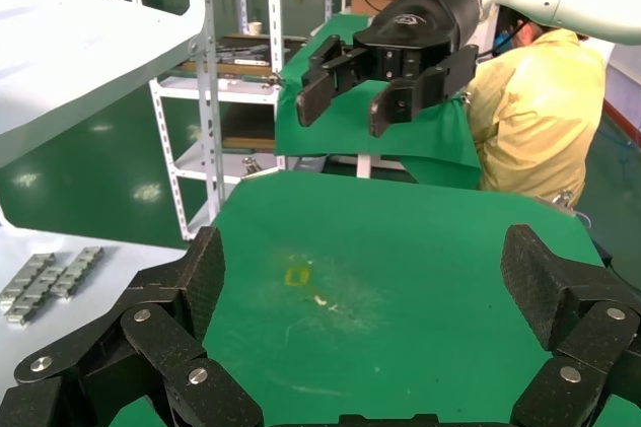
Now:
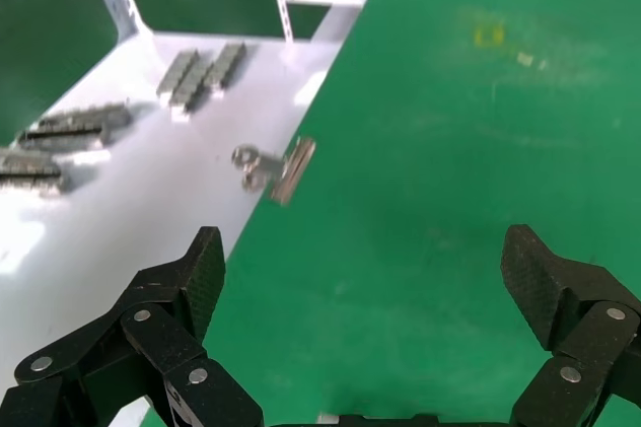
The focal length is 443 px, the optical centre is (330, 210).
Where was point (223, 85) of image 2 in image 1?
[71, 292]
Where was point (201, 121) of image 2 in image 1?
[38, 330]
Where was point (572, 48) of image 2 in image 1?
[359, 291]
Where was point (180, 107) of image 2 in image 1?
[18, 316]
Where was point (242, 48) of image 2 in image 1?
[100, 253]
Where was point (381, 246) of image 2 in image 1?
out of view
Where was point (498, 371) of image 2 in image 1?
out of view
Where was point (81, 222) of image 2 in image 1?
out of view
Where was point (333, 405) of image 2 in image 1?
out of view
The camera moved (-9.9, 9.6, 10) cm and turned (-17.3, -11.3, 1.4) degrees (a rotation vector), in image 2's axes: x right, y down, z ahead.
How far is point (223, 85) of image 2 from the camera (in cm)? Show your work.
Same point in image 1: (71, 292)
Lens distortion: small
With the camera's turn undone = (71, 292) rotated by (17.3, 11.3, -1.4) degrees = (180, 160)
Parallax in y = 160 - 85 = 75 px
Pixels from centre = 160 - 210 = -50 px
Depth = (focal length · move down - pixels from centre · move ahead) / parallax = (443 · 9.6 - (-50) · 10) / 75 = (4252.8 - (-500)) / 75 = 4752.8 / 75 = 63.4 cm
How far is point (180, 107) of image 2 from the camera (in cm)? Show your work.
Same point in image 1: (18, 316)
Lens distortion: small
With the camera's turn undone = (18, 316) rotated by (17.3, 11.3, -1.4) degrees = (141, 182)
Parallax in y = 182 - 107 = 75 px
Pixels from centre = 182 - 210 = -28 px
Depth = (focal length · move down - pixels from centre · move ahead) / parallax = (443 · 9.6 - (-28) · 10) / 75 = (4252.8 - (-280)) / 75 = 4532.8 / 75 = 60.4 cm
